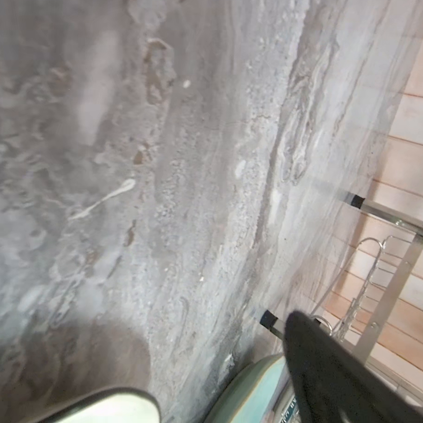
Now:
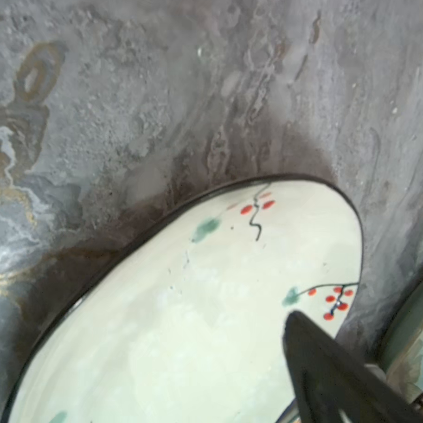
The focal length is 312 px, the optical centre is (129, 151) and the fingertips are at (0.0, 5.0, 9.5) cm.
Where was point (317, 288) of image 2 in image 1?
out of view
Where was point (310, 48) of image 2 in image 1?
[124, 249]
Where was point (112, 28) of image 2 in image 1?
out of view
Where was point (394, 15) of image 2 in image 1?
[202, 213]
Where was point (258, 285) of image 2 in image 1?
out of view
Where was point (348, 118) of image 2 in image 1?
[160, 295]
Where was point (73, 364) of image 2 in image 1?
out of view
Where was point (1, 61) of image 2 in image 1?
out of view
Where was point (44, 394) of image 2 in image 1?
out of view
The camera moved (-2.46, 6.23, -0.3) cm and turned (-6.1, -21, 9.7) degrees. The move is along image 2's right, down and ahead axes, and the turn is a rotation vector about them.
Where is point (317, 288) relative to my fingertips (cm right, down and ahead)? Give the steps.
Match in image 1: out of view, so can't triangulate
Depth: about 18.5 cm
Right of the camera: about 11.1 cm
Down from the camera: about 7.6 cm
From the fingertips = (right, down, depth) - fingertips = (11.1, 7.6, 18.5) - (0.0, 5.0, 9.5) = (11.1, 2.6, 9.0) cm
Would closing now pinch that exact spot? no
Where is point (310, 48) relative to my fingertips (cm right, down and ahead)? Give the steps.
Match in image 1: (124, 249)
Lens distortion: small
Corrected for the turn = (124, 249) rotated by (6.1, 21, -9.7) degrees = (256, 208)
Parallax in y = 208 - 48 = 160 px
Pixels from centre = 208 - 151 = 57 px
Depth = (focal length * move down - pixels from centre * move ahead) / parallax = (312 * 6.23 - 57 * (-0.3)) / 160 = (1943.76 - (-17.1)) / 160 = 1960.86 / 160 = 12.3 cm
Right of the camera: about 7.2 cm
Down from the camera: about -3.8 cm
From the fingertips = (right, down, depth) - fingertips = (7.2, -3.8, 12.3) - (0.0, 5.0, 9.5) = (7.2, -8.8, 2.8) cm
Would closing now pinch that exact spot? no
